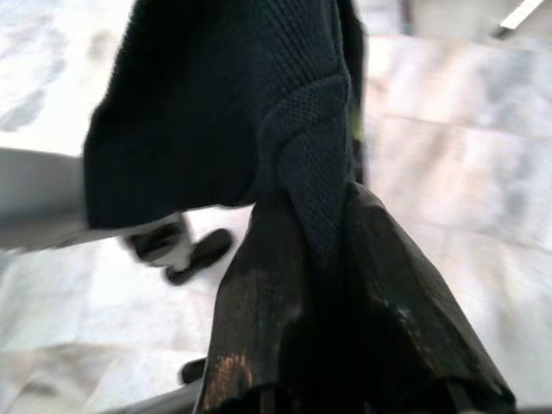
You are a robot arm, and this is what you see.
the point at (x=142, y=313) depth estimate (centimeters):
83.6
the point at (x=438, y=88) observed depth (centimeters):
92.4
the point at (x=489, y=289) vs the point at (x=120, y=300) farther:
point at (x=120, y=300)
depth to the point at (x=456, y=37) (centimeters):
96.6
